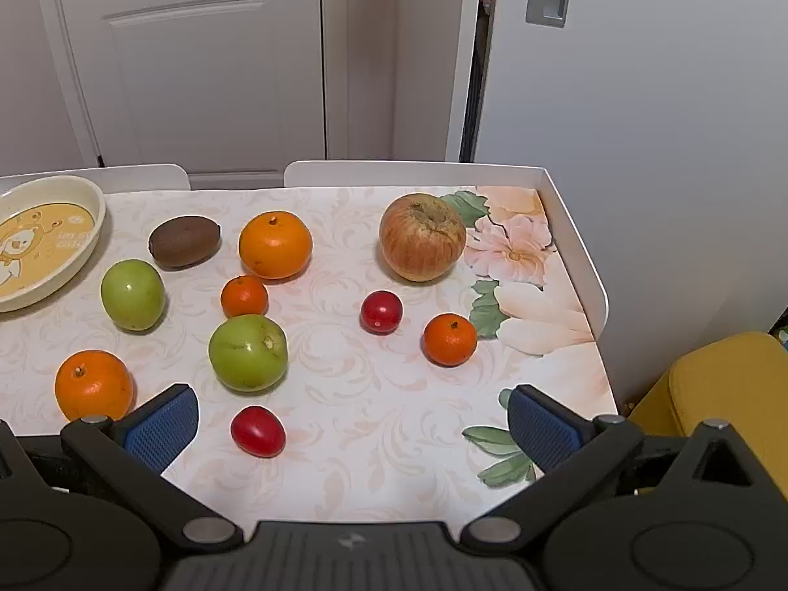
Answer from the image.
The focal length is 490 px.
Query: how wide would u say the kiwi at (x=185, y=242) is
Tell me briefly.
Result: For the kiwi at (x=185, y=242), the width is 47 mm.
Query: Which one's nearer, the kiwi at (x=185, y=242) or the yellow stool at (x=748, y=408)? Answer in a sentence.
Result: For the kiwi at (x=185, y=242) versus the yellow stool at (x=748, y=408), closer to the camera is the kiwi.
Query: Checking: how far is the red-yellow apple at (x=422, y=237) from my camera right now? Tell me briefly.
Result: The depth of the red-yellow apple at (x=422, y=237) is 372 mm.
